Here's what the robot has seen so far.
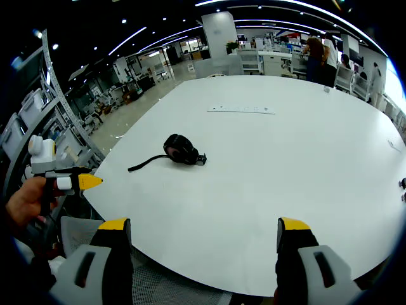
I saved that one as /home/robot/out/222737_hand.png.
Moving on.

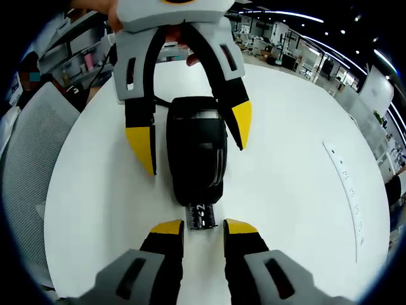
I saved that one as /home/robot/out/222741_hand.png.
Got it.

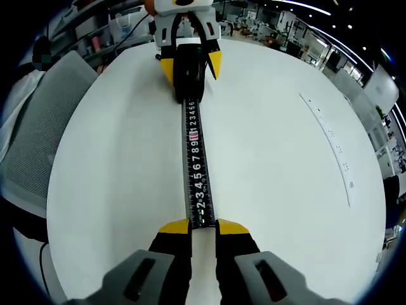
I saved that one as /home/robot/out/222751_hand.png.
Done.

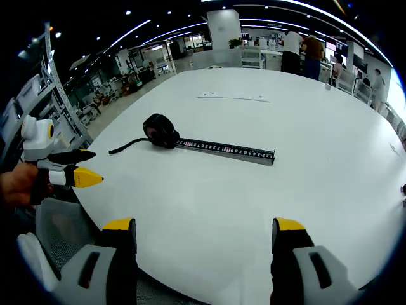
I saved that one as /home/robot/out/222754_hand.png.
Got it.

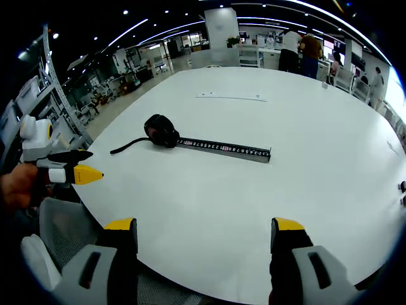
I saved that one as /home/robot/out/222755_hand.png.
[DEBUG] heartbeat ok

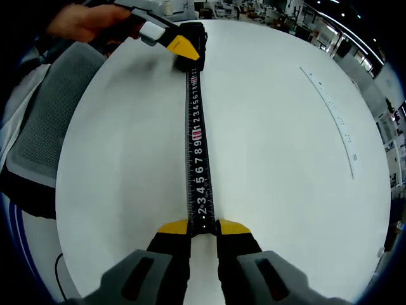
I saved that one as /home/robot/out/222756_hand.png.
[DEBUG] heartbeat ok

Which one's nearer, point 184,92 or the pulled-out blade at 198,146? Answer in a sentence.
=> The pulled-out blade at 198,146 is in front.
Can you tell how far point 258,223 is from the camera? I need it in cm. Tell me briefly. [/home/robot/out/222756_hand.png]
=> Estimated at 12.6 cm.
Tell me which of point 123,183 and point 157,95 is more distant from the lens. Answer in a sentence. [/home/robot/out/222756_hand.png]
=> Point 157,95 is further away.
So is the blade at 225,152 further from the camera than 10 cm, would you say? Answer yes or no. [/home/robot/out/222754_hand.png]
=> yes
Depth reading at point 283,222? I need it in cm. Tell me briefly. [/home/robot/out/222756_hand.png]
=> Close to 12.5 cm.
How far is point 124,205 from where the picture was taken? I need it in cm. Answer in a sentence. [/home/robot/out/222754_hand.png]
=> It's roughly 25.0 cm from the lens.
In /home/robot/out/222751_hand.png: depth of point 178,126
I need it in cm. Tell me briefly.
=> Roughly 17.9 cm from the viewpoint.
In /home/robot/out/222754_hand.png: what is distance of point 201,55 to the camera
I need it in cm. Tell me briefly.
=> 95.5 cm.
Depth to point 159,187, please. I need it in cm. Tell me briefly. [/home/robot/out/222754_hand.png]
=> Depth: 27.1 cm.
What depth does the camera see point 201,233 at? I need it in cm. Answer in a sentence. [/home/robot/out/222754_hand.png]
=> The depth is 19.6 cm.
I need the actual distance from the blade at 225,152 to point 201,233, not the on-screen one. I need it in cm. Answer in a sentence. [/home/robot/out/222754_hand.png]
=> That's roughly 17.3 cm.
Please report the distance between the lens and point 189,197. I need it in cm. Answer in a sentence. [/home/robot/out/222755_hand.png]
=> It's roughly 25.5 cm from the lens.
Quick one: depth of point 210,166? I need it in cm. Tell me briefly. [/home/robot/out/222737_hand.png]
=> About 37.3 cm.
